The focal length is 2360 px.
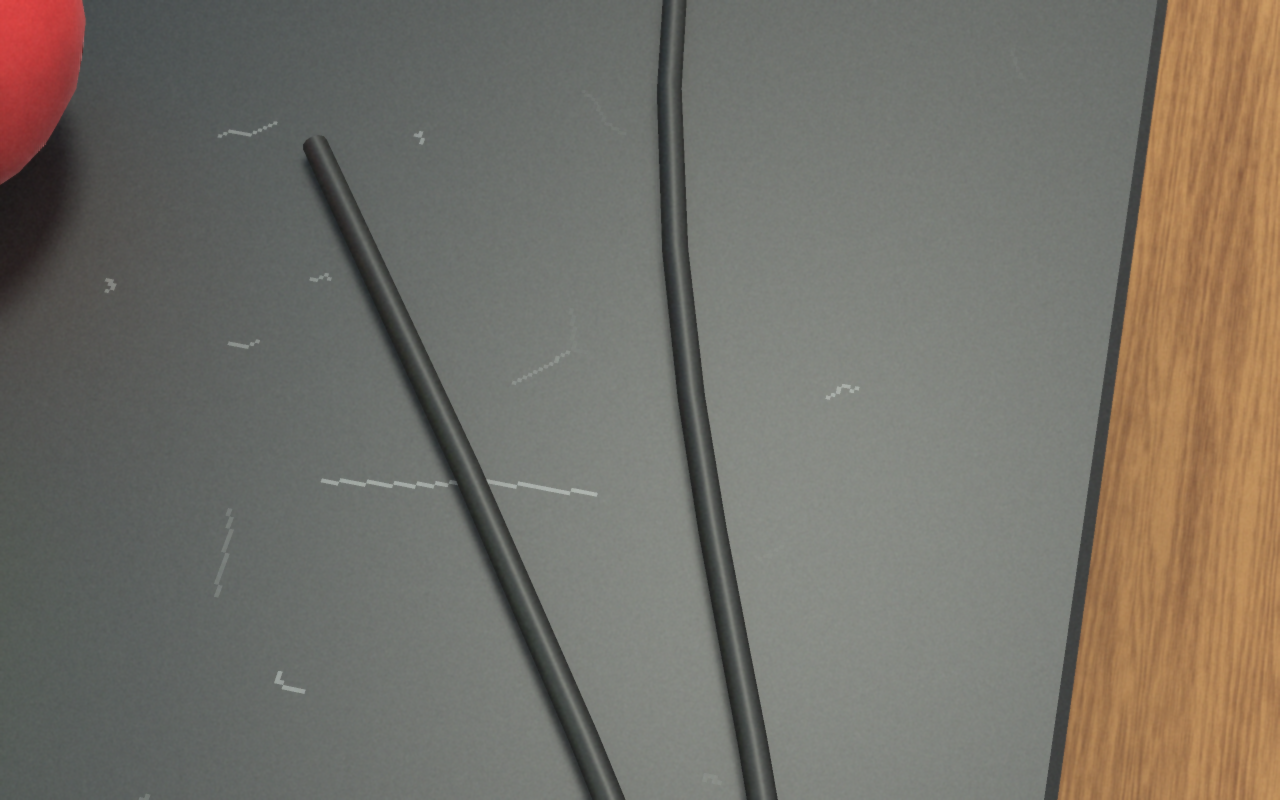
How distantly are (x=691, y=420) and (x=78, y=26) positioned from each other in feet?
0.366

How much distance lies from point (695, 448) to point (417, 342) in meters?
0.046

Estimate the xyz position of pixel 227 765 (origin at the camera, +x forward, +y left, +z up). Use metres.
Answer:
(0.323, 0.056, -0.050)

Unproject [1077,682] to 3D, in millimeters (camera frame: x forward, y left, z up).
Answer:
(1111, -206, -133)

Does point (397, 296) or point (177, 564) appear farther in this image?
point (397, 296)

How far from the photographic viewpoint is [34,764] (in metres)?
0.323

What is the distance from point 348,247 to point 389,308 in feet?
0.050

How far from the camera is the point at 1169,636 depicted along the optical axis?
1124 millimetres

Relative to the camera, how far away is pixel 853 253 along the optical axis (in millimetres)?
371

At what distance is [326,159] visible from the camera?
14.81 inches

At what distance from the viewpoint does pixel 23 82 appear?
0.347 meters

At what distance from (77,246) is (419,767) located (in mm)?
106

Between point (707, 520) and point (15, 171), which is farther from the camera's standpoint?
point (15, 171)

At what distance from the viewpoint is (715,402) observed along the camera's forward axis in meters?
0.356

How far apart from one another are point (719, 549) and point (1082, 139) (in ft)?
0.327

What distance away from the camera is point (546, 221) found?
37.5cm

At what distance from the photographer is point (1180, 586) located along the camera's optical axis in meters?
1.139

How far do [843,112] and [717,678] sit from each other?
106mm

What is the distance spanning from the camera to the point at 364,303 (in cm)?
36.6

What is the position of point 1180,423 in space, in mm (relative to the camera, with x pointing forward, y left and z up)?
(1191, -272, -12)
